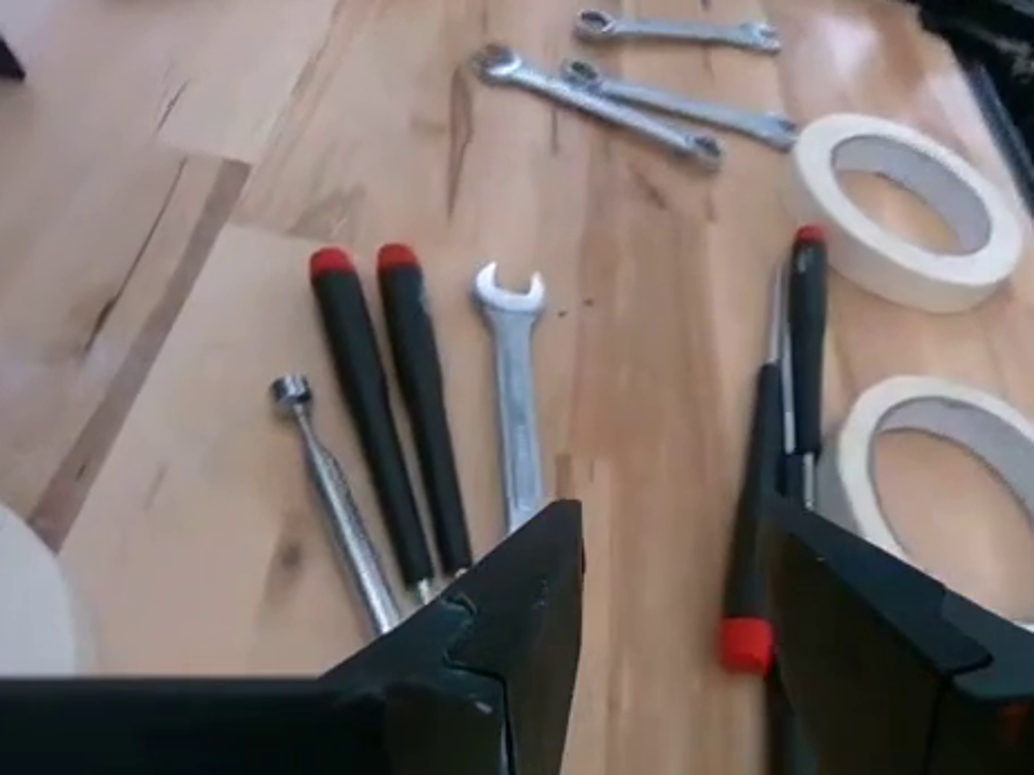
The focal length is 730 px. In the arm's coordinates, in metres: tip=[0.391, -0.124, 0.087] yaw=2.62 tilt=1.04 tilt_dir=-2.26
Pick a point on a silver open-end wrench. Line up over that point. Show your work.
Silver open-end wrench: at (753, 41)
Going straight down, the gripper lands at: (545, 708)
Offset right in the image ~ 0.094 m
Offset up in the image ~ 0.364 m
Image right, in the arm's axes = (cos(yaw), sin(yaw)) = (cos(2.62), sin(2.62)) = (-0.867, 0.498)
Image up, in the arm's axes = (-sin(yaw), cos(yaw)) = (-0.498, -0.867)
Move = offset right * image right + offset up * image up = 0.094 * (-0.867, 0.498) + 0.364 * (-0.498, -0.867) = (-0.263, -0.269) m
Target = tip + move = (0.391, -0.124) + (-0.263, -0.269) = (0.128, -0.393) m
Length of the move = sqrt((-0.263)**2 + (-0.269)**2) = 0.376 m
Lined up to begin with (within 0.02 m)? 0.376 >= 0.02, so no
